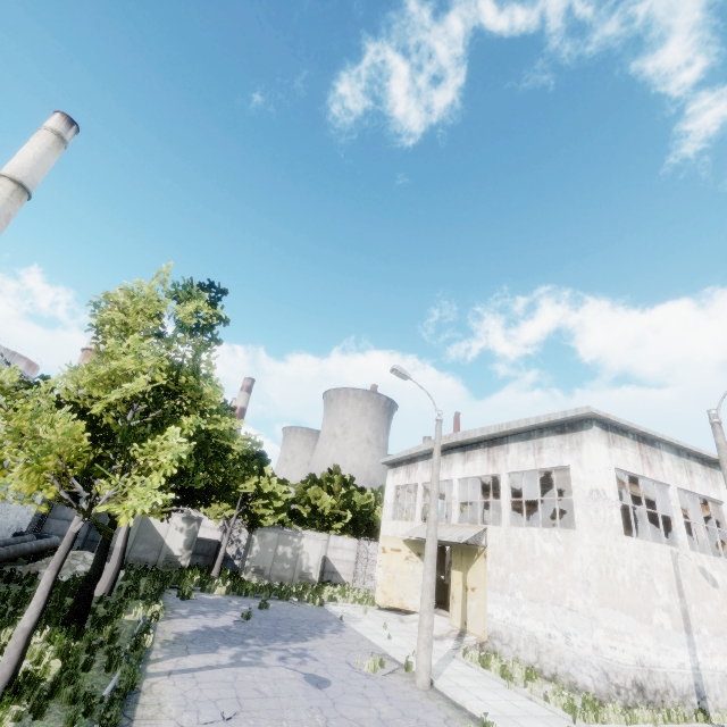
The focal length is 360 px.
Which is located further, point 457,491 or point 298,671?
point 457,491

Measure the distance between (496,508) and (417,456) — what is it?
12519 millimetres

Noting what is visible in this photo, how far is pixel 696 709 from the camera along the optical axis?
12.3 meters

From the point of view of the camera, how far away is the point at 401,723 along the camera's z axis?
8.69 meters

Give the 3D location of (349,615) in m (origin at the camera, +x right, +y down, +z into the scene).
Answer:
(-0.77, 13.72, 19.83)

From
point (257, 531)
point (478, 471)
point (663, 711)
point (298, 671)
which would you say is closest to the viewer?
point (298, 671)

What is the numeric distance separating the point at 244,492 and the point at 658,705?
22601mm

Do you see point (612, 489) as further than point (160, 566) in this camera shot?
No

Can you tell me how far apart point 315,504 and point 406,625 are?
46.0 feet

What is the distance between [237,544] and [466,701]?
22.8 metres

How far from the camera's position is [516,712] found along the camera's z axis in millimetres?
10438

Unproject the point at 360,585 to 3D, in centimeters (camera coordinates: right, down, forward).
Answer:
(-23, 1808, 2959)

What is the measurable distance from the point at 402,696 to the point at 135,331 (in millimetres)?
12431

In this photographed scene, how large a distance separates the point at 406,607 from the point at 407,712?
14.0 meters

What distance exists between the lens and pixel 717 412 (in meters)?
11.2

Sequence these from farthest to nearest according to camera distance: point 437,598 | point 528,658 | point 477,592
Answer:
point 437,598
point 477,592
point 528,658

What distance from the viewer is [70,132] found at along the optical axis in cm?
3219

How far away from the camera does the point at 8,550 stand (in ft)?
48.3

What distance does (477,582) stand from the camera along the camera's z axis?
60.6 feet

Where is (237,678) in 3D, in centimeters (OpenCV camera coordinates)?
(-331, 832, 959)

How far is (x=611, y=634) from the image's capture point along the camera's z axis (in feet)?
41.0

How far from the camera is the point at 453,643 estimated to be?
16.9 meters

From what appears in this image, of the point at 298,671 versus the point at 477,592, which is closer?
the point at 298,671
